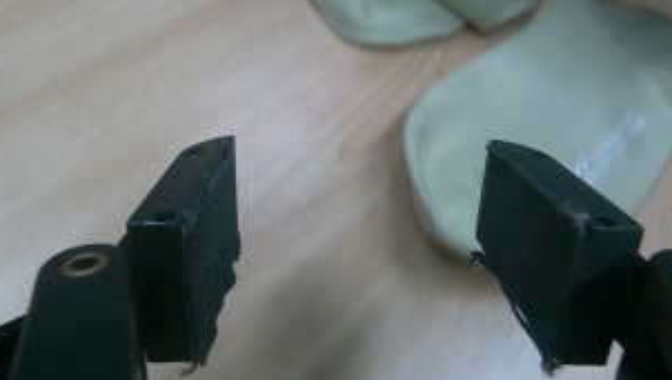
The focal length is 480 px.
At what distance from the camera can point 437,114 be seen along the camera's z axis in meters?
0.166

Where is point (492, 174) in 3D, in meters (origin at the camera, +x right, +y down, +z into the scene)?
(0.030, -0.003, 0.095)

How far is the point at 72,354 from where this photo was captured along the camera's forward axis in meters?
0.052

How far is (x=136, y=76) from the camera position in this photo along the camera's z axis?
0.154 meters

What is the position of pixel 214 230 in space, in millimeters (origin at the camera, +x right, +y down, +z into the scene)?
(-20, 7, 80)

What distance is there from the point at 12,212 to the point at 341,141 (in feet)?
0.316

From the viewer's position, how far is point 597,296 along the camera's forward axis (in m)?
0.074

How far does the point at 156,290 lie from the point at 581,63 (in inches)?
7.76

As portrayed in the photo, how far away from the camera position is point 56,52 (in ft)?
0.500

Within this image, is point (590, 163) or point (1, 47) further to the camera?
point (590, 163)

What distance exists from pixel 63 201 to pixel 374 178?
90 millimetres

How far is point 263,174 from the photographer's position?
0.145m

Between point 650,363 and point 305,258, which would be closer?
point 650,363

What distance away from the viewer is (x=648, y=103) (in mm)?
190

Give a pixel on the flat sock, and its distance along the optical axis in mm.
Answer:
(566,132), 180 mm

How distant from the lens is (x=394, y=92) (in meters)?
0.176

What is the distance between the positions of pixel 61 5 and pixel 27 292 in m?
0.107

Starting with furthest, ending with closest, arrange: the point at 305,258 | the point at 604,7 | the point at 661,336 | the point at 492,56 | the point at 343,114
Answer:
the point at 604,7 → the point at 492,56 → the point at 343,114 → the point at 305,258 → the point at 661,336
